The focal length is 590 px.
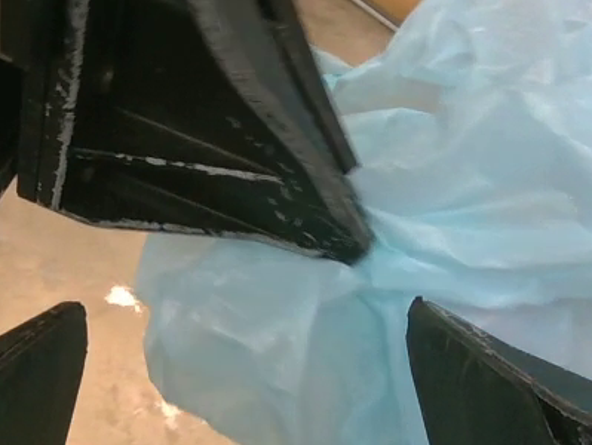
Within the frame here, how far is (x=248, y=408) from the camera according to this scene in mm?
153

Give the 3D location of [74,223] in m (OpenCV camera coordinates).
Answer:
(-0.155, 0.001, 0.399)

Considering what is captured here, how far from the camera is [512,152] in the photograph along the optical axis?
0.137 meters

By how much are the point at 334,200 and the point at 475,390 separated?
0.052 metres

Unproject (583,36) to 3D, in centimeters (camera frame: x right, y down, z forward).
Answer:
(7.6, -4.9, 16.3)

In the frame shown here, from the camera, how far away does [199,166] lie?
128 mm

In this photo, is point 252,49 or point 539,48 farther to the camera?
point 539,48

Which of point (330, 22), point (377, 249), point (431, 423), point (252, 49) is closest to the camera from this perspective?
point (252, 49)

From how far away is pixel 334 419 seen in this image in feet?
0.494

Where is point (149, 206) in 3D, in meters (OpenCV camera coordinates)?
(-0.036, -0.004, 0.139)

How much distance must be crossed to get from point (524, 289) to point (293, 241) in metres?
0.056

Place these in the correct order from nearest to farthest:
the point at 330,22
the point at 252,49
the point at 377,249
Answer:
1. the point at 252,49
2. the point at 377,249
3. the point at 330,22

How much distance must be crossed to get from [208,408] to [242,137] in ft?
0.260

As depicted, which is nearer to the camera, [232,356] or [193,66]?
[193,66]

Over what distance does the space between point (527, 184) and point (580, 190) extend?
0.011m

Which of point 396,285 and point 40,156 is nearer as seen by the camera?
point 40,156

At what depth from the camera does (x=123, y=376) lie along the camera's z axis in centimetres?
35.9

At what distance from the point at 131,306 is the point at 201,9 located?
1.019ft

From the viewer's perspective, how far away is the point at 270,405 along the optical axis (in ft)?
0.490

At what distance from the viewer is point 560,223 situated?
135 millimetres

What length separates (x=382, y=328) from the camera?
0.515ft

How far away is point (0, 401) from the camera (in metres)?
0.094
